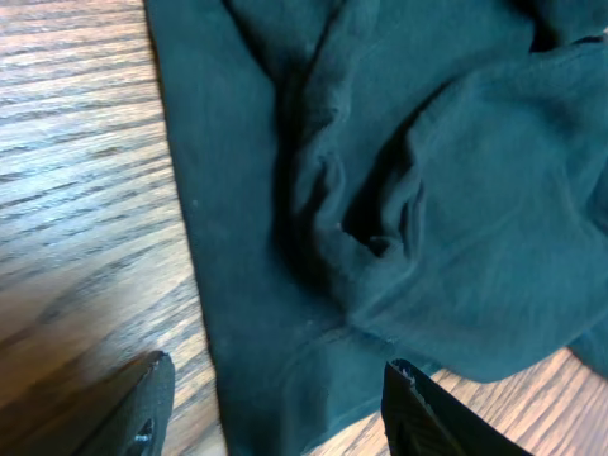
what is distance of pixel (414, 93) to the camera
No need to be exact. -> 148 millimetres.
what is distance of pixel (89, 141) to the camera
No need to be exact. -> 96 millimetres.
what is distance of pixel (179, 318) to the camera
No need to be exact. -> 103 millimetres.
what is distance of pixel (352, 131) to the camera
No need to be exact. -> 135 millimetres.
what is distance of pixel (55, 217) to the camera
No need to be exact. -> 90 millimetres.
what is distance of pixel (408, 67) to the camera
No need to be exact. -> 147 millimetres.
